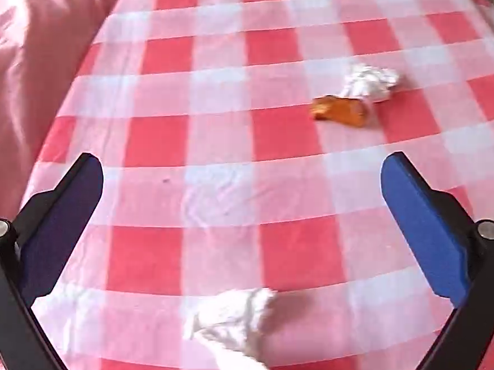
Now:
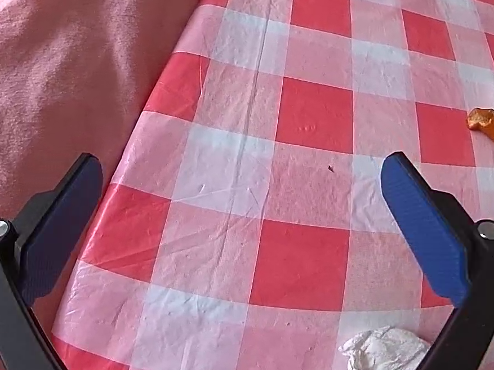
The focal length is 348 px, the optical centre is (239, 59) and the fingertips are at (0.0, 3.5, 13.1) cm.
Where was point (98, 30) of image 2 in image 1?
[1, 112]
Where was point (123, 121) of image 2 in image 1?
[22, 171]
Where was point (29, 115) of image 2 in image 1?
out of view
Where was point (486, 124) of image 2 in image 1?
[326, 111]
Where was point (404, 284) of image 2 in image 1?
[241, 270]
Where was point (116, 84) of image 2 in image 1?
[16, 146]
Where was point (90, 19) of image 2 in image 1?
out of view
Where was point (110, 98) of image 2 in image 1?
[13, 156]
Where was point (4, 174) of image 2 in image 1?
out of view
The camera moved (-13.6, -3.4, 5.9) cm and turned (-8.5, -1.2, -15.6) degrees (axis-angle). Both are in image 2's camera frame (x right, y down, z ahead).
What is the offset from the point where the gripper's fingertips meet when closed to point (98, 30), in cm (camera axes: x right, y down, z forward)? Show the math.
Same point in image 1: (1, 112)
Lens distortion: too large to triangulate
Depth by eye: about 24.1 cm
Right of the camera: about -10.4 cm
Down from the camera: about -2.1 cm
From the fingertips = (right, down, depth) - fingertips = (-10.4, -2.1, 24.1) - (0.0, 3.5, 13.1) = (-10.4, -5.6, 11.0) cm
Between the fingers? no
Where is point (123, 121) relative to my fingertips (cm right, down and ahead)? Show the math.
Same point in image 1: (22, 171)
Lens distortion: too large to triangulate
Depth by eye: about 22.5 cm
Right of the camera: about -7.9 cm
Down from the camera: about 4.2 cm
From the fingertips = (right, down, depth) - fingertips = (-7.9, 4.2, 22.5) - (0.0, 3.5, 13.1) = (-7.9, 0.7, 9.4) cm
Between the fingers? no
